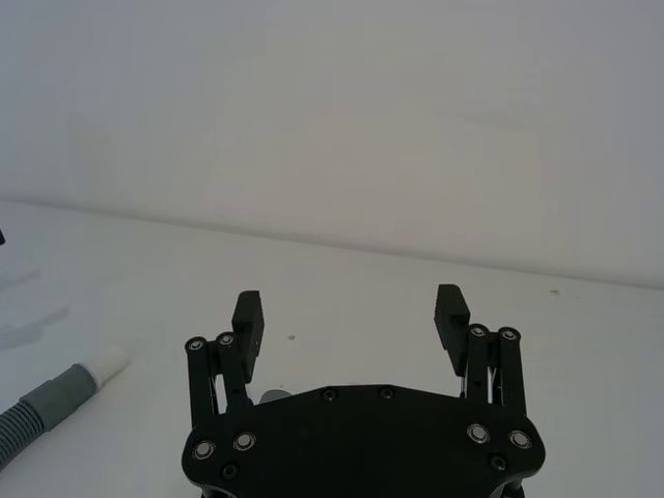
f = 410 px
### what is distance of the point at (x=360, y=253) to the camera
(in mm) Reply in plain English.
The range from the camera to the point at (x=360, y=253) is 456 mm.

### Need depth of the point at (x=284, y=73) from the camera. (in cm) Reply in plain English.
The distance between the lens and the point at (x=284, y=73) is 38.8 cm.

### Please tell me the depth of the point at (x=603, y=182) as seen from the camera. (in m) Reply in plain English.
The point at (x=603, y=182) sits 0.377 m from the camera.

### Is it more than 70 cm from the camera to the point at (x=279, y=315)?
No

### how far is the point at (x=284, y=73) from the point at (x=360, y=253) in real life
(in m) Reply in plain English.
In the real scene, the point at (x=360, y=253) and the point at (x=284, y=73) are separated by 0.201 m, point to point.

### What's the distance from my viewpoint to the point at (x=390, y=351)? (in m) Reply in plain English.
Along the camera's viewing axis, the point at (x=390, y=351) is 0.332 m out.

